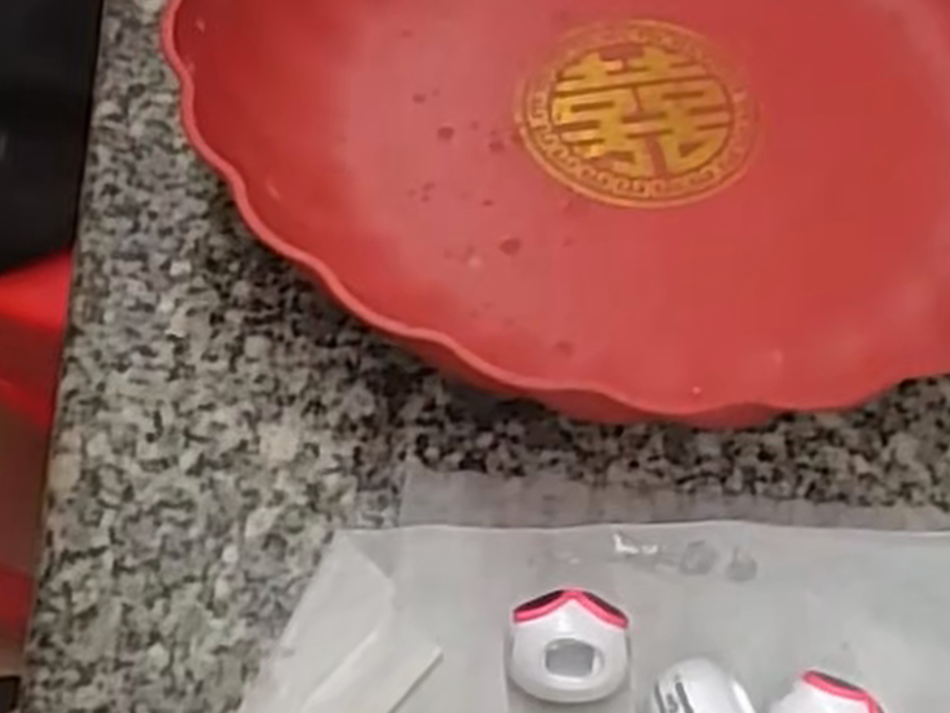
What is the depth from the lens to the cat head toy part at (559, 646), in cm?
25.4
